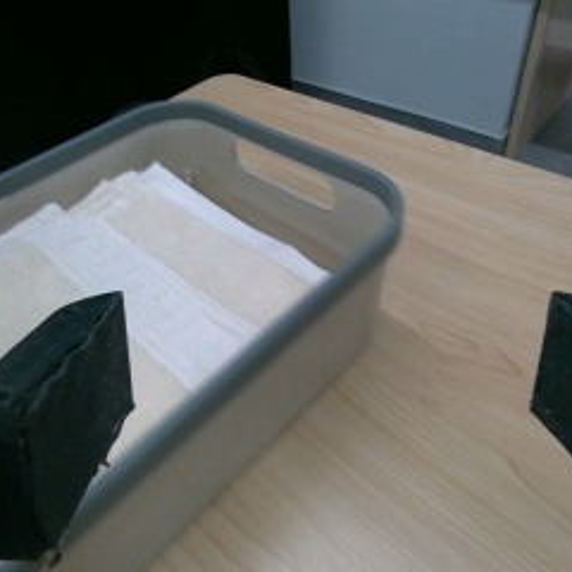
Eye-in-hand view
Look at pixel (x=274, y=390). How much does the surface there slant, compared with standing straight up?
5 deg
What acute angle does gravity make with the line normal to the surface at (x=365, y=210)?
80 deg
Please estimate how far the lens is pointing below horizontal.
45 deg
